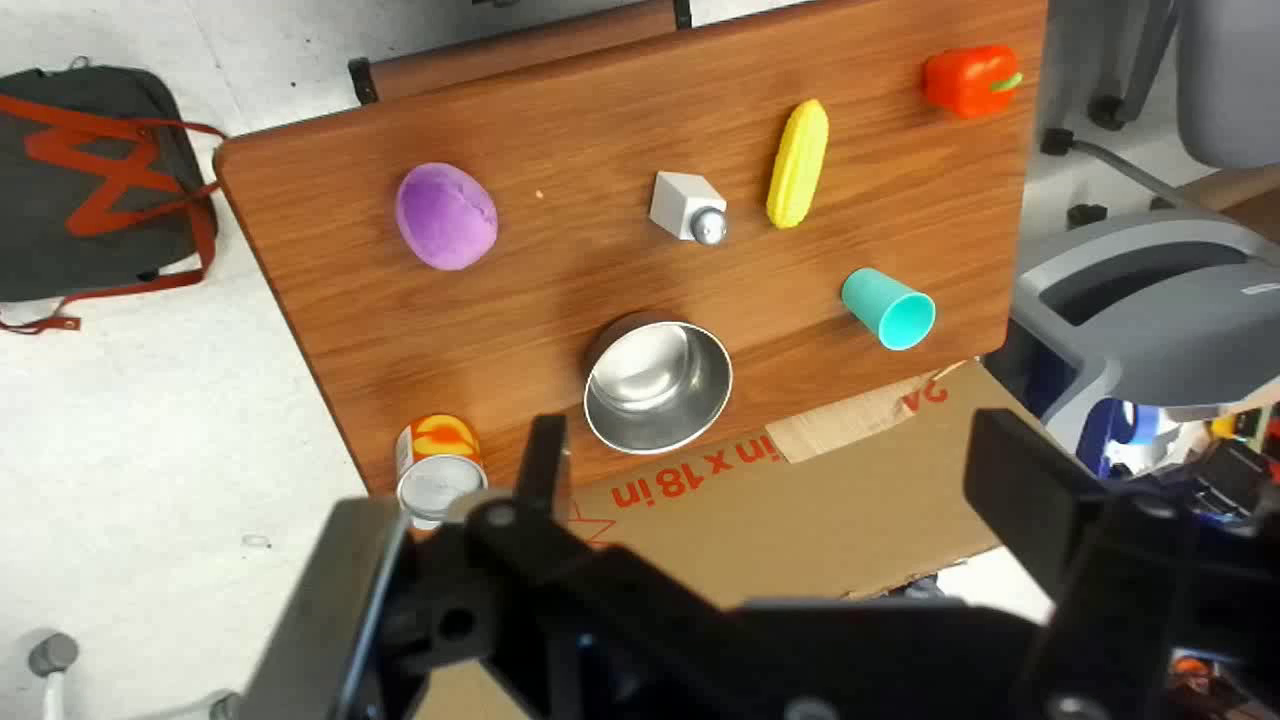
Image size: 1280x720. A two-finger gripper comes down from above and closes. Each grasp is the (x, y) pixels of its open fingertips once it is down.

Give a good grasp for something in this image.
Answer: [[857, 338], [918, 272]]

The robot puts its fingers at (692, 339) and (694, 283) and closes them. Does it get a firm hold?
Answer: No

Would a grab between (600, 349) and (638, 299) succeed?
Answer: No

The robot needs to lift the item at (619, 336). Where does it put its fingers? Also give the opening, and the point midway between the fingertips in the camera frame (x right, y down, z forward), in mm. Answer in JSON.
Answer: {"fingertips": [[611, 297], [626, 350]], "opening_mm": 50, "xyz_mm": [-17, -29, 563]}

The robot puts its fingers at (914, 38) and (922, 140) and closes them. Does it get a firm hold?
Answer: No

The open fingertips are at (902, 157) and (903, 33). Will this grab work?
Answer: No

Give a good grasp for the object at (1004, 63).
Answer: [[936, 127], [999, 24]]

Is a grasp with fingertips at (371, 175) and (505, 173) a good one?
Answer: No

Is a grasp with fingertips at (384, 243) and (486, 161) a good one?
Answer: Yes

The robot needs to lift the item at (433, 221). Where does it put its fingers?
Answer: [[379, 217], [509, 205]]

